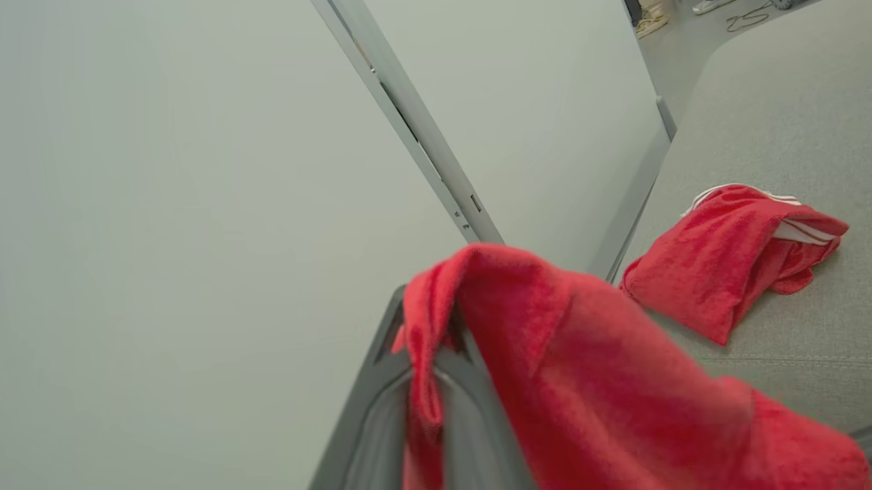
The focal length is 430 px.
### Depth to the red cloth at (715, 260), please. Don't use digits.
forty-three centimetres

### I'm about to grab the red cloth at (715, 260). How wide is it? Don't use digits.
eleven centimetres

